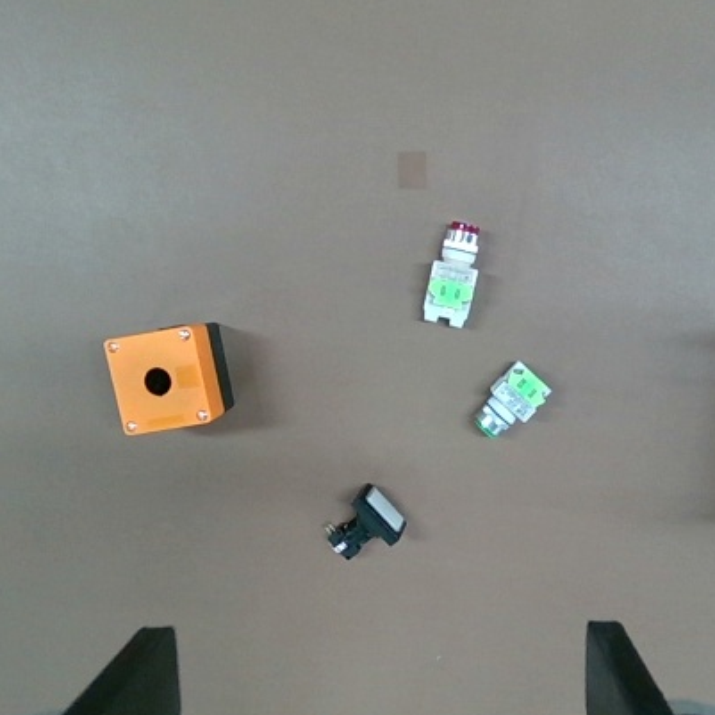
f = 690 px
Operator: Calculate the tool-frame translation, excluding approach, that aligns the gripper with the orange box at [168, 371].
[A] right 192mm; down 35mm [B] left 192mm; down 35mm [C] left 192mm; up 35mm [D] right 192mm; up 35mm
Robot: C
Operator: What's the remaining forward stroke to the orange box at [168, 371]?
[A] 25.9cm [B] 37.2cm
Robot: B
